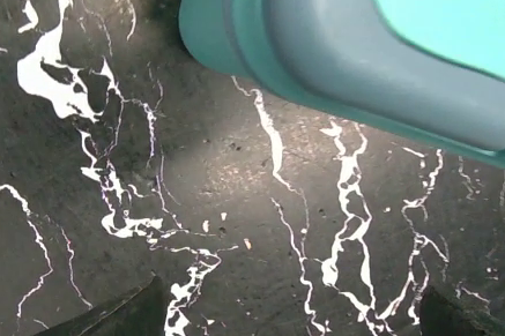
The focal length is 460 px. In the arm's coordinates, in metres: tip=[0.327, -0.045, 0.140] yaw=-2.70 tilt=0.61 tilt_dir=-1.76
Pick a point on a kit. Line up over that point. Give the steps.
Kit: pixel (489, 34)
Going straight down, the gripper lands at: (208, 188)
Error right in the image ~ 0.040 m
Error up in the image ~ 0.077 m
Image right, in the arm's axes = (cos(yaw), sin(yaw)) = (cos(-2.70), sin(-2.70)) = (-0.904, -0.427)
Image up, in the arm's axes = (-sin(yaw), cos(yaw)) = (0.427, -0.904)
Move = error right * image right + error up * image up = 0.040 * (-0.904, -0.427) + 0.077 * (0.427, -0.904) = (-0.003, -0.087) m
Goal = tip + move = (0.327, -0.045) + (-0.003, -0.087) = (0.324, -0.132) m
Length of the move = sqrt((-0.003)**2 + (-0.087)**2) = 0.087 m
Lined up before moving (within 0.02 m)? 0.087 >= 0.02, so no
